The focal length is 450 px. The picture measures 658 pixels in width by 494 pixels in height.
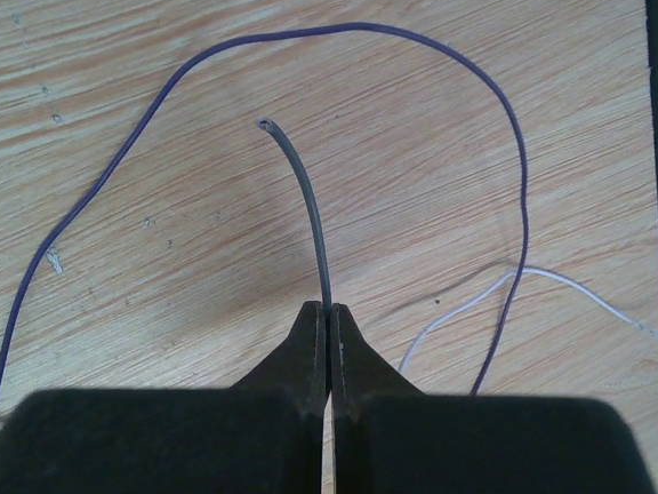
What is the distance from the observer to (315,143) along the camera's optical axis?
149 mm

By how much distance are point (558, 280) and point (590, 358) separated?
54 mm

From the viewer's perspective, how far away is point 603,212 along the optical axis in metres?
0.197

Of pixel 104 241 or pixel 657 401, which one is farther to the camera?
pixel 657 401

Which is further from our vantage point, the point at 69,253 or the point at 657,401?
the point at 657,401

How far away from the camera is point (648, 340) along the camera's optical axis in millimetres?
230

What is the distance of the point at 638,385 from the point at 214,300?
23.4 cm

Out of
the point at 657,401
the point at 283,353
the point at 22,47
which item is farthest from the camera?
the point at 657,401

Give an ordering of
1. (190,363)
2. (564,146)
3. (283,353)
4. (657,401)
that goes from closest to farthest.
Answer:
(283,353)
(190,363)
(564,146)
(657,401)

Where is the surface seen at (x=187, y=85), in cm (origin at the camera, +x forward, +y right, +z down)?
(13.3, -4.1, -4.7)

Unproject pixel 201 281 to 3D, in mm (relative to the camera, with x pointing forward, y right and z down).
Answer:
(148, -42, 11)

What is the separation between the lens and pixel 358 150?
0.506 feet

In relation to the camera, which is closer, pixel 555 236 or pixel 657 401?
pixel 555 236

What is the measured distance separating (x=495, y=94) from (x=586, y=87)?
4.4 centimetres

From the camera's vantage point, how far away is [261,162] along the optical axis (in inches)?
5.71

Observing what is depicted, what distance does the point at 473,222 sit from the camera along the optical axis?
0.176 meters

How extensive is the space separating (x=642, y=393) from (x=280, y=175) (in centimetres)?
23.7

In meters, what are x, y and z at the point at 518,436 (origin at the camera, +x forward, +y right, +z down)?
(0.030, 0.013, 0.013)

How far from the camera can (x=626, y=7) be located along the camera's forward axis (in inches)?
6.87

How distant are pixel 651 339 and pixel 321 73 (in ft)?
0.727

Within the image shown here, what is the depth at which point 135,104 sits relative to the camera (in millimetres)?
130

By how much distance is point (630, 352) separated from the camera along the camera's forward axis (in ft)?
0.749

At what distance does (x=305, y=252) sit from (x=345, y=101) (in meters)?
0.052
